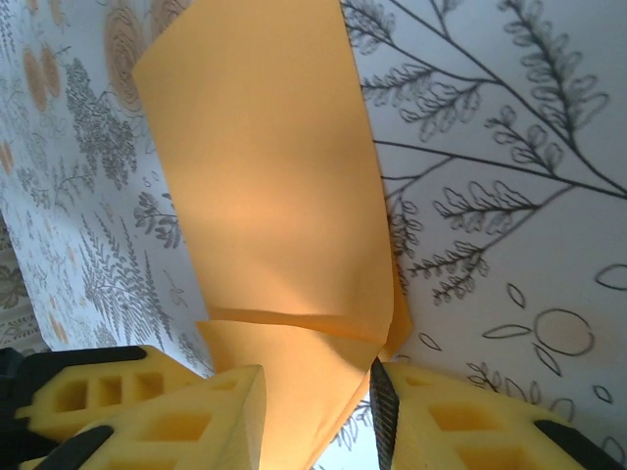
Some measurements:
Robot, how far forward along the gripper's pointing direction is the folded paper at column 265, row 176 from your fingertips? The folded paper at column 265, row 176: 3.9 centimeters.
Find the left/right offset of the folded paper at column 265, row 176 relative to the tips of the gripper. 1.6 centimeters left to line up with the folded paper at column 265, row 176.
